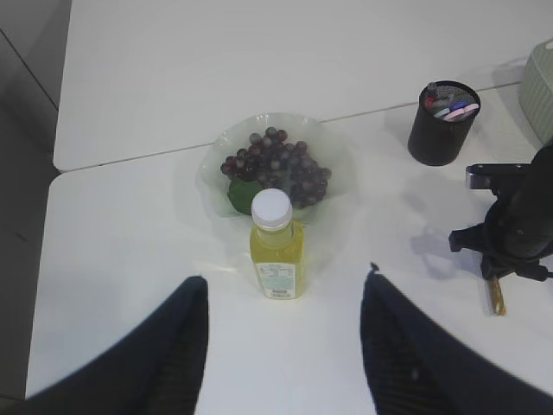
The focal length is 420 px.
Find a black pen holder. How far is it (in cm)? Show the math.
Position in the image: (443, 124)
Endpoints: (417, 111), (467, 135)
Size in the image = √((467 - 417)² + (135 - 111)²) = 55 px
Real size ≈ 8.1 cm
Depth = focal length · real size / size in the image = 420 · 8.1 / 55 = 61.9 cm
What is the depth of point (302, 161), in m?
0.634
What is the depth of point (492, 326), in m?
0.535
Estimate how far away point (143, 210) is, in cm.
66.8
